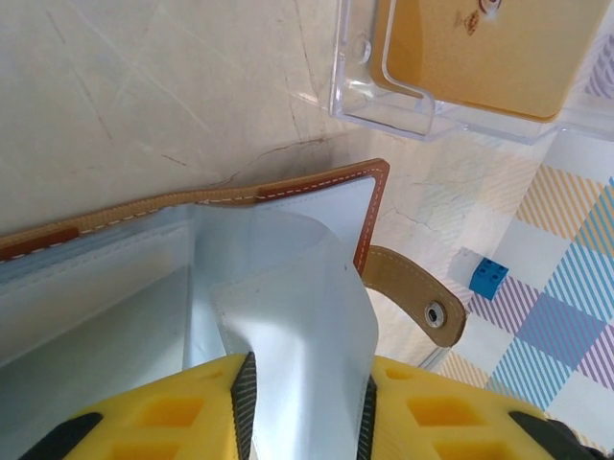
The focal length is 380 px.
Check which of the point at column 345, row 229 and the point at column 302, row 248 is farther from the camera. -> the point at column 345, row 229
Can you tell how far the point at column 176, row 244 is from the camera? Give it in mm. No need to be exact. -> about 87 millimetres
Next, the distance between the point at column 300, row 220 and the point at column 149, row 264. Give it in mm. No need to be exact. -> about 39 millimetres
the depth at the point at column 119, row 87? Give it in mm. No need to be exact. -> about 70 millimetres
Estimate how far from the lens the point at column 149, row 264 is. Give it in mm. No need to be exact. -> about 84 millimetres
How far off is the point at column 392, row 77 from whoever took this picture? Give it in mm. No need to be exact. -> about 115 millimetres
